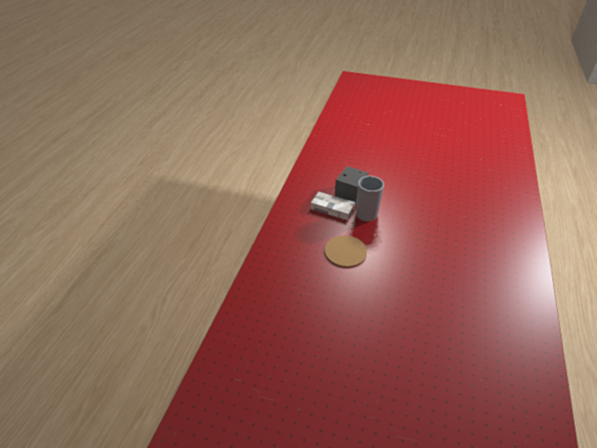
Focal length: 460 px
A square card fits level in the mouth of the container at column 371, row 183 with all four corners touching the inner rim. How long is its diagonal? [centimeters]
Approx. 5 cm.

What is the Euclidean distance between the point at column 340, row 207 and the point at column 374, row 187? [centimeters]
Approx. 9 cm.

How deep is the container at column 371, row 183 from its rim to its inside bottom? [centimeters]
Approx. 8 cm.

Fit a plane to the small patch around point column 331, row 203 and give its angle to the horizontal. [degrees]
Approx. 1°.

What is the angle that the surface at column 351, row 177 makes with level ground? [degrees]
Approx. 1°.

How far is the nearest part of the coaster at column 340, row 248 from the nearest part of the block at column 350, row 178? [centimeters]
Approx. 11 cm.

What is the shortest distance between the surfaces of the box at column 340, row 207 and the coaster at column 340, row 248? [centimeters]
Approx. 5 cm.

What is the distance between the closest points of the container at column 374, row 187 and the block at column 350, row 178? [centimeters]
Approx. 1 cm.

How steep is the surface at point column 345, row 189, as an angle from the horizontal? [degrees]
Approx. 89°.

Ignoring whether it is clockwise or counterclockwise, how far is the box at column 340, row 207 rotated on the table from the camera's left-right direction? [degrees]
Approx. 25°.

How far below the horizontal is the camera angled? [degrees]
Approx. 43°.

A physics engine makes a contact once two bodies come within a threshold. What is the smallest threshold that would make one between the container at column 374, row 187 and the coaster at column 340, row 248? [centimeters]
Approx. 6 cm.

